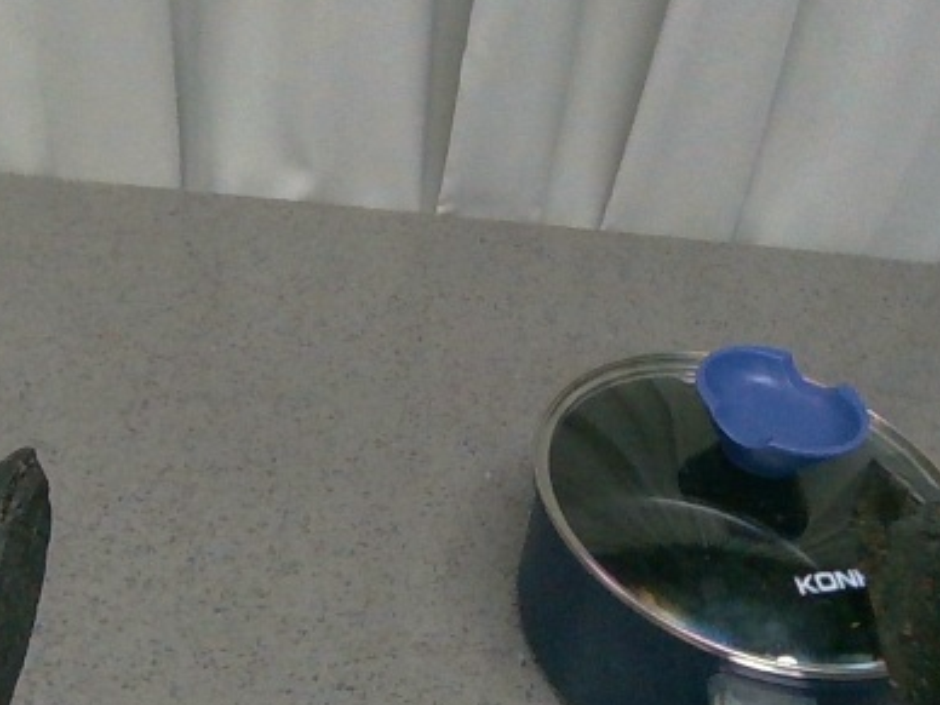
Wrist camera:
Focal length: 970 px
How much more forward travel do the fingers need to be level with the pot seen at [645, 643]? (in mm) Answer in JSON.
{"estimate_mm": 156}
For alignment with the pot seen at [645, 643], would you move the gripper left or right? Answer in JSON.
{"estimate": "right"}
